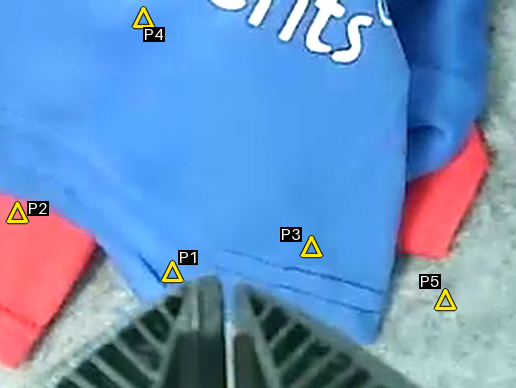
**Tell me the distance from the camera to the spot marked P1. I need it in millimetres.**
251

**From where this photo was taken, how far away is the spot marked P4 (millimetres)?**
223

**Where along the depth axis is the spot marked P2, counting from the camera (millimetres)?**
278

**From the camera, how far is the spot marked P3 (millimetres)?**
252

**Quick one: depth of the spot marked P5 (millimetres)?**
286

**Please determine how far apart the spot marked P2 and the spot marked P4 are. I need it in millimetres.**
87

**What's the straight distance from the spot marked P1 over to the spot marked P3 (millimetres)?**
39

